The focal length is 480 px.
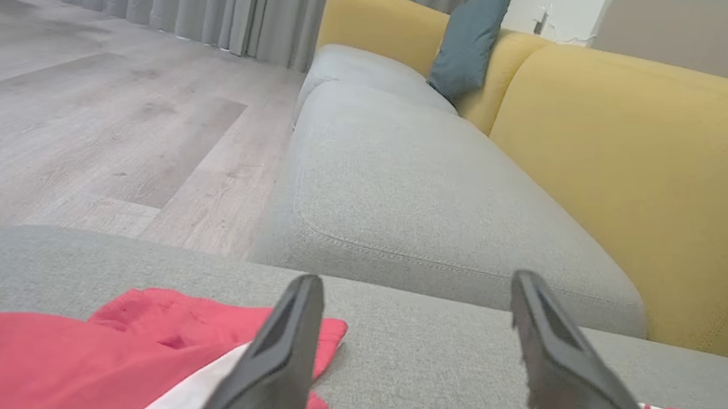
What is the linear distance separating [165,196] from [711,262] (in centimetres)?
120.0

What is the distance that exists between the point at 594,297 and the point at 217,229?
0.880 meters

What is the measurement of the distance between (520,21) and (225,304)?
100.22 inches

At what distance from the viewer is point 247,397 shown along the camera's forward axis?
7.2 cm

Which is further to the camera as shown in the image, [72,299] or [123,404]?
[72,299]

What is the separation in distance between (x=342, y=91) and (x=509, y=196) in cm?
66.3

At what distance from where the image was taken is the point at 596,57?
1.176 meters

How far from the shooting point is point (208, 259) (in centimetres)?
41.4

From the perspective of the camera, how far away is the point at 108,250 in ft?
1.268

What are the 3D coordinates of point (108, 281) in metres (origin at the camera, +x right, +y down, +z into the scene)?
(-0.175, 0.053, 0.343)

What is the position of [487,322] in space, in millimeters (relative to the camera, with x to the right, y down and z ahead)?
(112, 107, 420)

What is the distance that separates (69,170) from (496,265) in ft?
3.713

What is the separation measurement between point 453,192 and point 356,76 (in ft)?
3.529

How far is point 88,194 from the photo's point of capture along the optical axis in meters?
1.191

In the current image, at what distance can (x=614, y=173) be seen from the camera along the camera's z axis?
2.963ft

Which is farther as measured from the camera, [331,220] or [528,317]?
[331,220]

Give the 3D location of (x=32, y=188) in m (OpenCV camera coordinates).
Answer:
(-0.739, -0.033, 1.144)

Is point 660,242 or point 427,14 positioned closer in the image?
point 660,242

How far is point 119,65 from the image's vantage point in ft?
7.719

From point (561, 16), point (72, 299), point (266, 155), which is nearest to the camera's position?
point (72, 299)

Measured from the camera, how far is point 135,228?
3.628ft

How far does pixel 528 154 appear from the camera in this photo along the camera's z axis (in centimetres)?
129.1

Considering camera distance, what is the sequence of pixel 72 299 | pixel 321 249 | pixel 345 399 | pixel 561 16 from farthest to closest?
1. pixel 561 16
2. pixel 321 249
3. pixel 72 299
4. pixel 345 399
